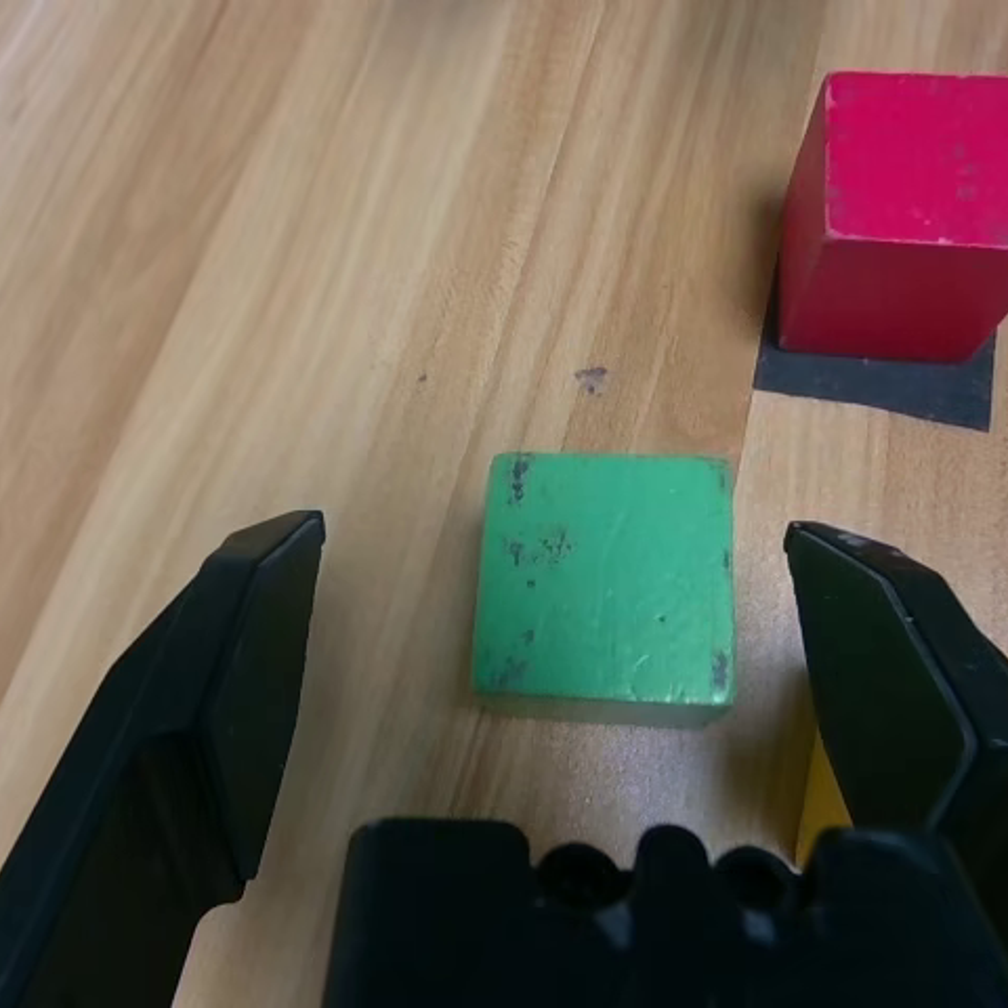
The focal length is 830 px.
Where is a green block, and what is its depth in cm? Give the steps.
Location: (610, 578)
Opposite edges: (479, 575), (732, 585)
Apparent size = sqrt((732 - 479)^2 + (585 - 575)^2) = 253 px
True size: about 4.0 cm
Depth = focal length * true size / apparent size = 830 * 4.0 / 253 = 13.1 cm
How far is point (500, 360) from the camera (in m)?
0.192
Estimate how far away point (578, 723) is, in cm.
16.0
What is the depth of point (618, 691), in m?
0.125
